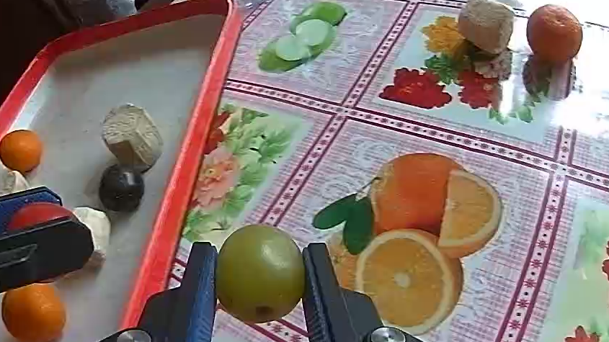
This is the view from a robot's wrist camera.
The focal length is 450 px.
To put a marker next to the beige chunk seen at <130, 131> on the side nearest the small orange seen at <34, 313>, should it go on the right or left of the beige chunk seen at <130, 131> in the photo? Left.
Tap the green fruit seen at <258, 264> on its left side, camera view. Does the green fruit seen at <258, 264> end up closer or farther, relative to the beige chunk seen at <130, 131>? Farther.
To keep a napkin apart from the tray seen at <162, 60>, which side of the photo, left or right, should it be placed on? Right.
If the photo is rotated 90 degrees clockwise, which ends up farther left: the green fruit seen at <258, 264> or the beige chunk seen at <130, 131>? The green fruit.
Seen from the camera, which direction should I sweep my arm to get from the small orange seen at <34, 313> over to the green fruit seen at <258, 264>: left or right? Right.
